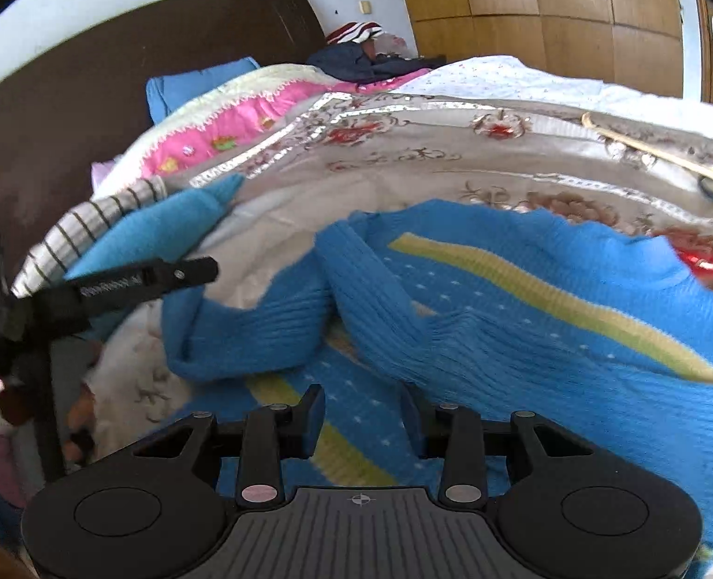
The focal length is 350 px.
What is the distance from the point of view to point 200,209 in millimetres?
378

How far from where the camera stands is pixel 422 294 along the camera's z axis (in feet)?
0.772

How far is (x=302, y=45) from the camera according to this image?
1086 mm

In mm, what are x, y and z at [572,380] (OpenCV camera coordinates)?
(115, 47, 154)

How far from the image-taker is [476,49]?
162.6 centimetres

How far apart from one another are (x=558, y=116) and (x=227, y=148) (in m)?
0.652

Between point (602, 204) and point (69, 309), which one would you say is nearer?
point (69, 309)

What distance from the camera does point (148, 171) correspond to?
1.979 feet

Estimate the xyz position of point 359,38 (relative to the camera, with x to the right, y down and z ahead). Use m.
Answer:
(0.010, -1.099, 1.231)

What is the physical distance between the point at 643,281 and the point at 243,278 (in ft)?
1.072

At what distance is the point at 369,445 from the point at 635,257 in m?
0.220

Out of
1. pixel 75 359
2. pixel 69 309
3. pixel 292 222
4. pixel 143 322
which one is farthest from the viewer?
pixel 292 222

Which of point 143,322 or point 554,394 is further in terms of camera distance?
point 143,322

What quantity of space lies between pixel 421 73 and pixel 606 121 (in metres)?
0.655

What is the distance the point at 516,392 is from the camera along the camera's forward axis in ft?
0.512

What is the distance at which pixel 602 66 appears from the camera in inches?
47.85

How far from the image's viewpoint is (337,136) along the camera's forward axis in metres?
0.602

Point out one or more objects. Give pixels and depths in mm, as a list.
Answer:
- bed [432, 173]: 373 mm
